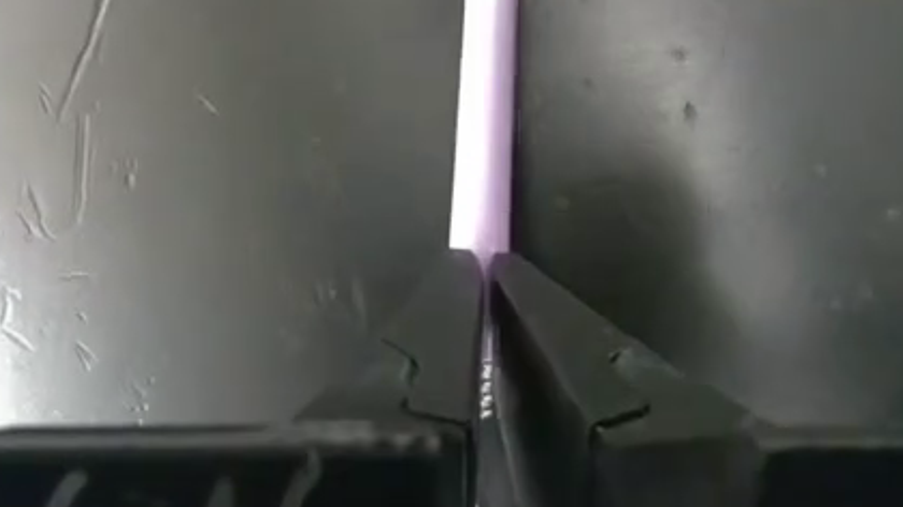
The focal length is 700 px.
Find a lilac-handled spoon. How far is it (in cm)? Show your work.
Pixel: (484, 56)
Edge pixels: (460, 57), (516, 60)
Size in the image = sqrt((516 - 460)**2 + (60 - 57)**2) = 56 px
Real size ~ 1.0 cm
Depth = focal length * real size / size in the image = 700 * 1.0 / 56 = 12.5 cm
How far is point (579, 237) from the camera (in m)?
0.124
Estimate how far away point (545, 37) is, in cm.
12.7
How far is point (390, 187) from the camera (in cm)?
13.3
